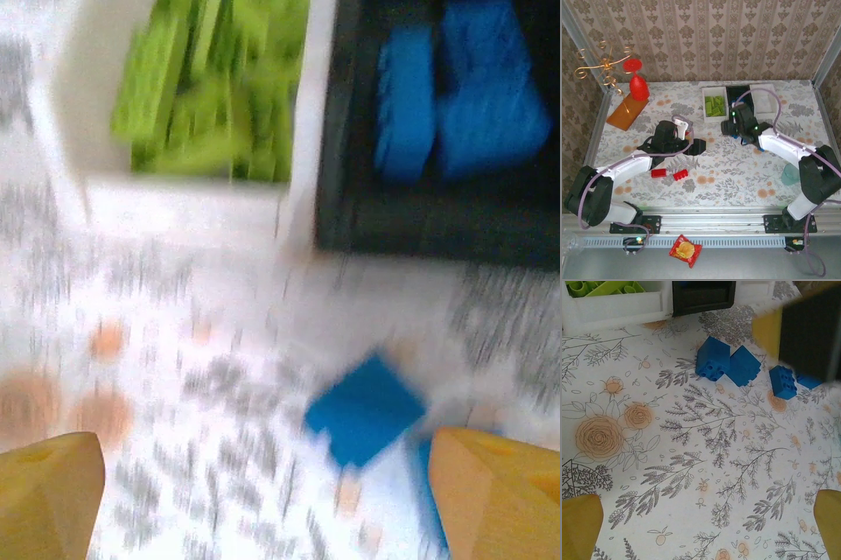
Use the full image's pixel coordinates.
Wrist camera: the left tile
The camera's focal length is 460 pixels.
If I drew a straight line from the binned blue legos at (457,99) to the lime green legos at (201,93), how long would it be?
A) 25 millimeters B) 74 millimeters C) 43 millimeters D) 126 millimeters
D
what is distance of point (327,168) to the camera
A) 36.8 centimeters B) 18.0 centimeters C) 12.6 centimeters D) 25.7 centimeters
B
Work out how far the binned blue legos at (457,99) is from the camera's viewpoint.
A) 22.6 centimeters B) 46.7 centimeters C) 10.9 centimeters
A
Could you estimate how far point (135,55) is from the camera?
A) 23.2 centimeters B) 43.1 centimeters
A
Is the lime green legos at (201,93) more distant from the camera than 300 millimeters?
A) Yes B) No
B
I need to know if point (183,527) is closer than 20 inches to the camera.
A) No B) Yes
B
